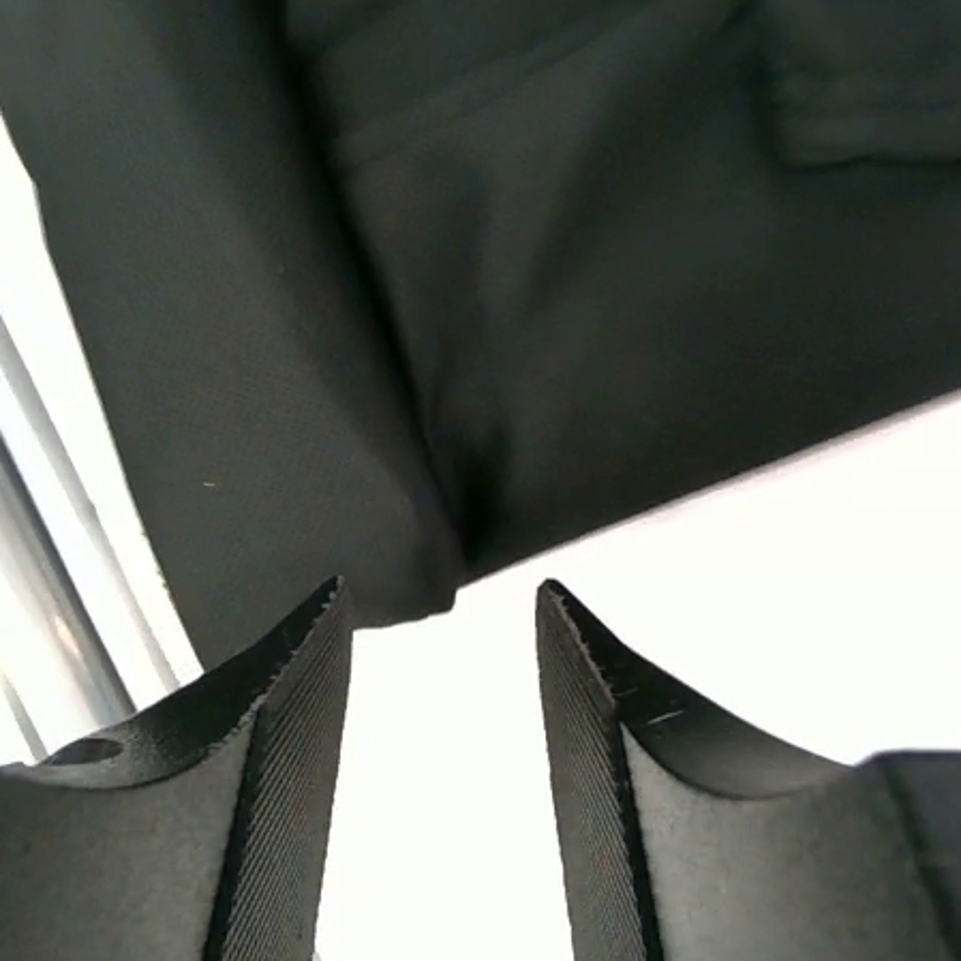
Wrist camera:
Is the gripper to the left of the t-shirt at (658,255) in the image? Return a boolean.
=> true
How far does the hand have to reach forward to get level with the t-shirt at (658,255)? Use a full sentence.
=> Depth-wise, along the approach, the t-shirt at (658,255) lies in front of the fingers by 73mm.
